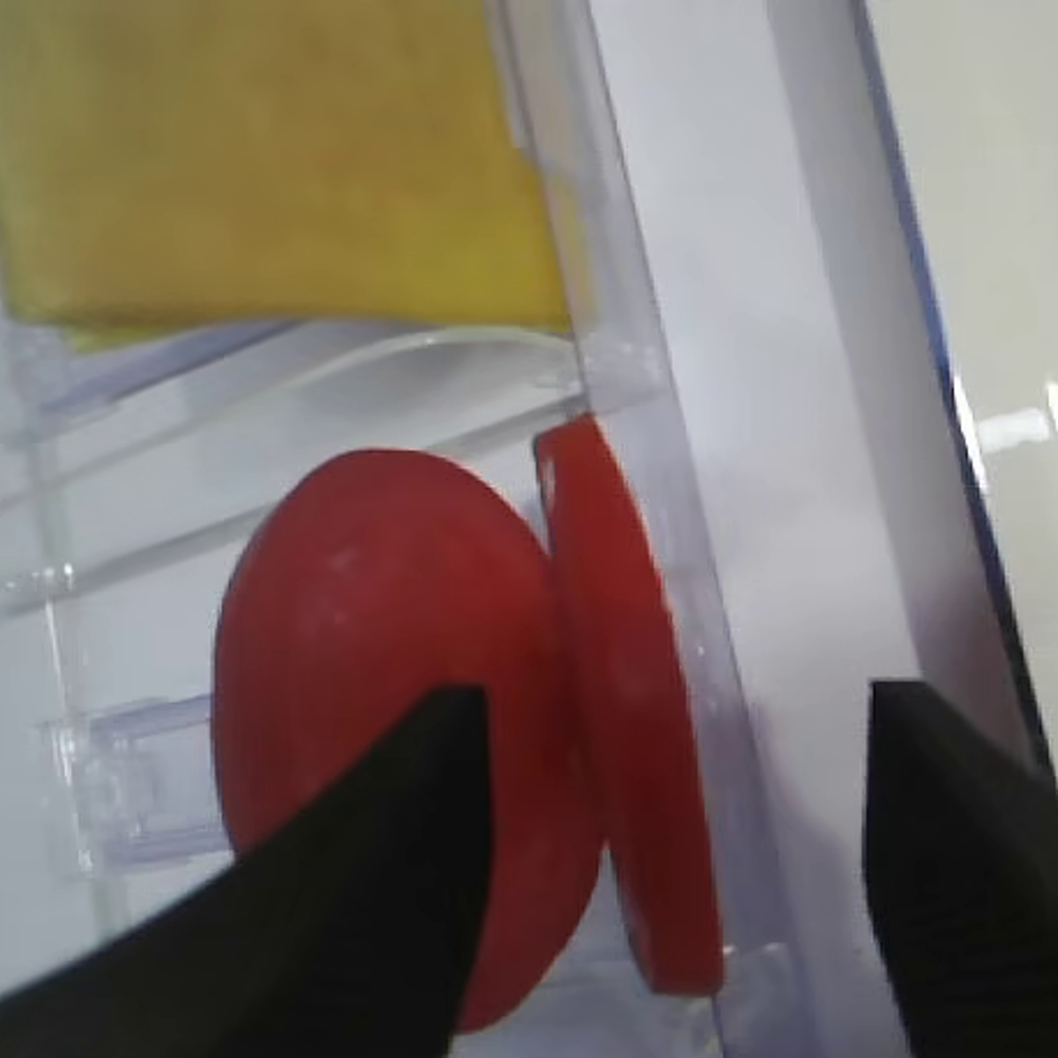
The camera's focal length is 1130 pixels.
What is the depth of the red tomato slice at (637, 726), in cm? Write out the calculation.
Actual size ~ 7.4 cm
Edge pixels: (583, 419), (686, 995)
Apparent size = sqrt((686 - 583)**2 + (995 - 419)**2) = 585 px
Depth = focal length * actual size / apparent size = 1130 * 7.4 / 585 = 14.3 cm
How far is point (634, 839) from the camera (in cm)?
13.8
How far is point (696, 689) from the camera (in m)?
0.203
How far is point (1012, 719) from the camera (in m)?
0.180
